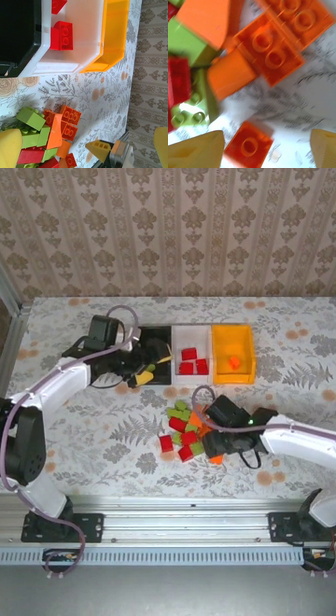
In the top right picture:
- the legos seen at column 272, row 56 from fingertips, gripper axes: Right: 0.1 in, then up: 1.9 in, then forward: 1.3 in.
